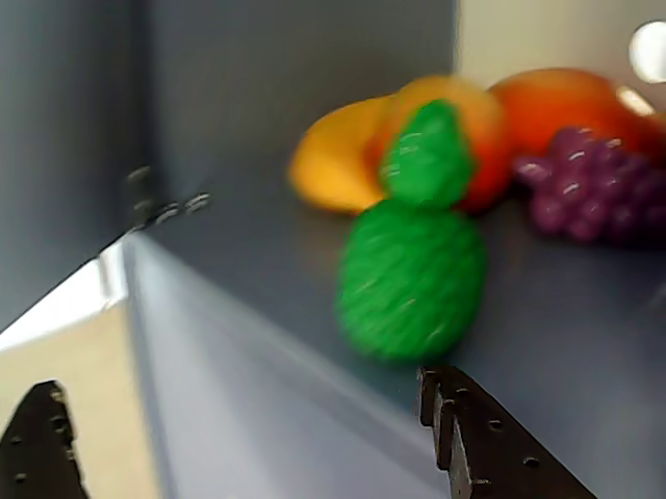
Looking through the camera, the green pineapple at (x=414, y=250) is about 18.3 centimetres away.
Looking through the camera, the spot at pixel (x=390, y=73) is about 38.1 centimetres away.
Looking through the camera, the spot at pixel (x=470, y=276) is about 18.8 centimetres away.
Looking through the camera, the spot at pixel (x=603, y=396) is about 18.4 centimetres away.
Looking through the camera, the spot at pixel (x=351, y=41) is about 36.1 centimetres away.
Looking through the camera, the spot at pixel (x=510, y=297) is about 23.3 centimetres away.
